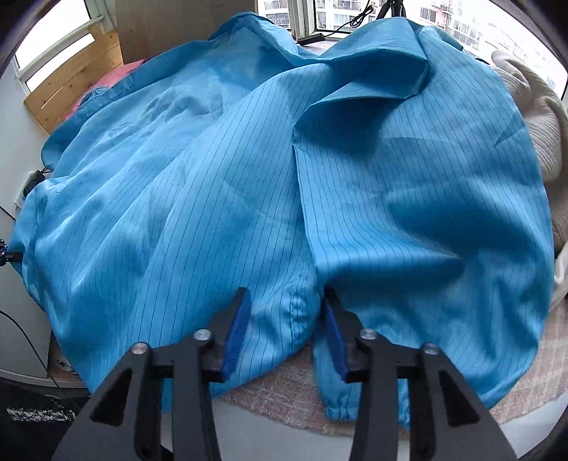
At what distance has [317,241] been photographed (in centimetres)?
11.1

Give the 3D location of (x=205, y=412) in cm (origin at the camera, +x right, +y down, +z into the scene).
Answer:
(-2.0, 4.5, 4.0)

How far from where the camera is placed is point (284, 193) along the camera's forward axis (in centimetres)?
13.2

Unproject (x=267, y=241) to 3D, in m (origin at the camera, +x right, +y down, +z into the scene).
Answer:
(-0.009, 0.003, 0.119)

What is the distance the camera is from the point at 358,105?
135 millimetres

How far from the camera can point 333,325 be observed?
83mm

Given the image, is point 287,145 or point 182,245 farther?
point 287,145

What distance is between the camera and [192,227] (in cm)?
10.1

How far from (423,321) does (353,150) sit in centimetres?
12.2

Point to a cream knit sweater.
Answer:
(540, 117)

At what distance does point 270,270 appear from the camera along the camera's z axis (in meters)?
0.114

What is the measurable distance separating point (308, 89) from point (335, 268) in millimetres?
139

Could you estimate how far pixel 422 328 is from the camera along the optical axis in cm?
9.4

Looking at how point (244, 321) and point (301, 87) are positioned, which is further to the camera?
point (301, 87)

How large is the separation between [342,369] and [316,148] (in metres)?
0.135

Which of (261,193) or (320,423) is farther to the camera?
(261,193)

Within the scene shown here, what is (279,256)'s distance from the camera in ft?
0.384

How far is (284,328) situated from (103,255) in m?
0.112
